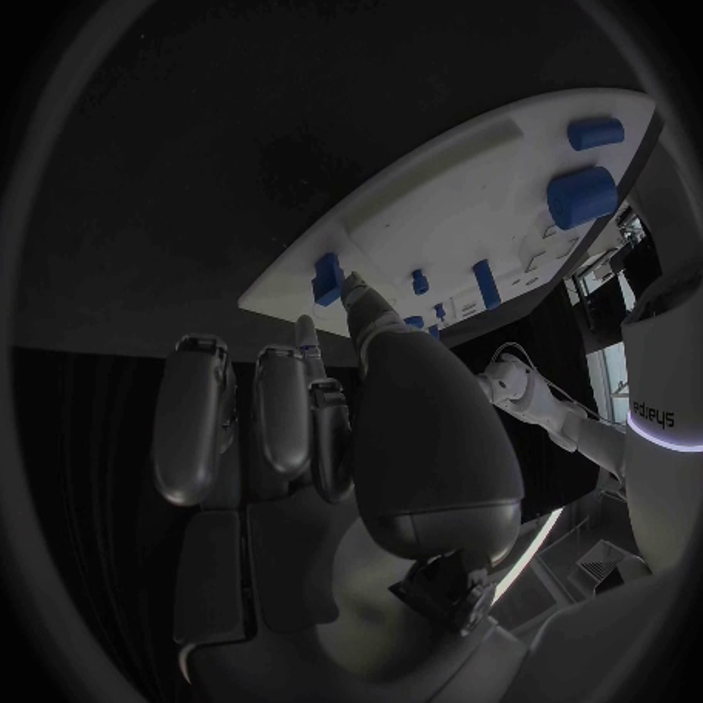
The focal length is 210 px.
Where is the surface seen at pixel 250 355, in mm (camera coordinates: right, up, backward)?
(-151, -4, -289)

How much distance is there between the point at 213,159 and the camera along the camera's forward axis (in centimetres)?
6.8

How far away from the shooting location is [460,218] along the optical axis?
0.376 feet

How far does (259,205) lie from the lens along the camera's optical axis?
10.0cm

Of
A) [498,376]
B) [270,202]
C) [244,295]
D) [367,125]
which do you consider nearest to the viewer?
[367,125]

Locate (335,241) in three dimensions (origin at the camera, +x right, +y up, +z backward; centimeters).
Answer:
(-1.1, 6.1, -13.5)

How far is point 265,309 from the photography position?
7.35 inches

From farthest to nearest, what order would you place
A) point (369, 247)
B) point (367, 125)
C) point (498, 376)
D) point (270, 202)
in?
point (498, 376) → point (369, 247) → point (270, 202) → point (367, 125)

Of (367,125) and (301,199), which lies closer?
(367,125)

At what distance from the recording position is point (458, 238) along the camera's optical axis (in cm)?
13.3

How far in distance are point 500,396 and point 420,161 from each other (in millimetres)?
445

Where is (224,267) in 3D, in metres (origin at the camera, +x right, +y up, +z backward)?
(-0.093, 0.049, -0.130)

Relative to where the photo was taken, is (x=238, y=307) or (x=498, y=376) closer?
(x=238, y=307)

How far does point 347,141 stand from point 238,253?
92 millimetres

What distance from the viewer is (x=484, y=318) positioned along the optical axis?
18.17 inches

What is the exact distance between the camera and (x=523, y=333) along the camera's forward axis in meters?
1.111

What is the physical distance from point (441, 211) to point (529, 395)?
0.468 meters

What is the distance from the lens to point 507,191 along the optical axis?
0.314ft

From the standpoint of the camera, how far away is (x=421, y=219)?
0.111m

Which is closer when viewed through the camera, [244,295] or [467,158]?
[467,158]

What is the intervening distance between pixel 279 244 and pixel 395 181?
0.082 m

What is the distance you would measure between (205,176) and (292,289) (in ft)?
0.339

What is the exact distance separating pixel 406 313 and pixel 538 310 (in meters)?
1.494
